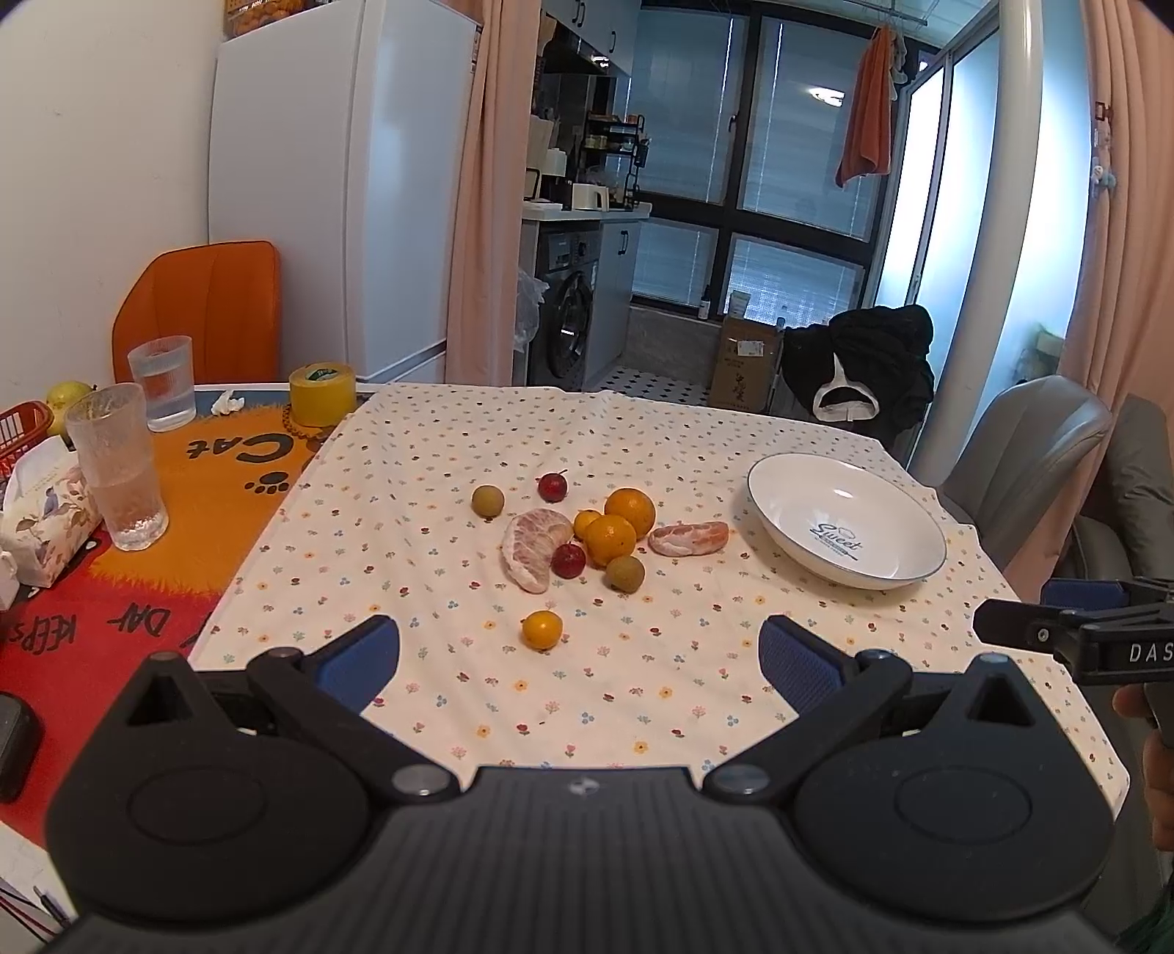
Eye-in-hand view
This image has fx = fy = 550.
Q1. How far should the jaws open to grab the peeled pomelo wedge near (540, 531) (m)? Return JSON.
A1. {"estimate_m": 0.04}

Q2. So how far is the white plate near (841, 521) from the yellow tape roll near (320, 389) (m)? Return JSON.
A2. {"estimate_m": 0.57}

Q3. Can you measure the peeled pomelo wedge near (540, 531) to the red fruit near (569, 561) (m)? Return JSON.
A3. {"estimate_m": 0.04}

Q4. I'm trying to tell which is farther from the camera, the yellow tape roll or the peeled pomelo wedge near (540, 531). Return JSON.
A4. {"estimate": "yellow tape roll"}

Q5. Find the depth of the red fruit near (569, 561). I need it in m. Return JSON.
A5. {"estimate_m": 0.40}

